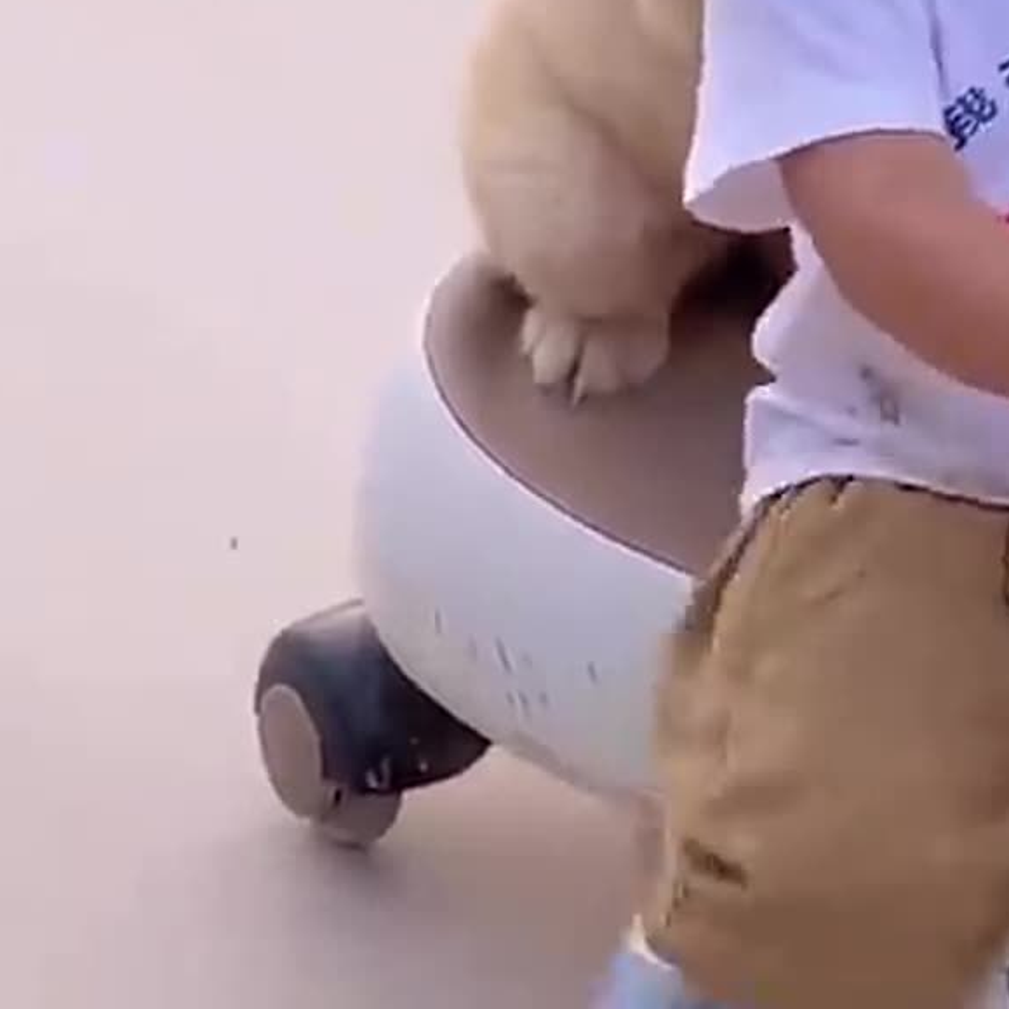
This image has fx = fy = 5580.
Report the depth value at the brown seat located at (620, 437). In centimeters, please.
It's 225.9 cm away.
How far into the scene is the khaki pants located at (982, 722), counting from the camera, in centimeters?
Roughly 193.6 cm.
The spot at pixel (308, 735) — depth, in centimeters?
Looks like 241.8 cm.
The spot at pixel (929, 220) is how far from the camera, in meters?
Looks like 1.880 m.
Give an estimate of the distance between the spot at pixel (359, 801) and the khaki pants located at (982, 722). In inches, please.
It's about 23.0 in.
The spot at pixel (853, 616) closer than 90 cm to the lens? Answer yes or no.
No
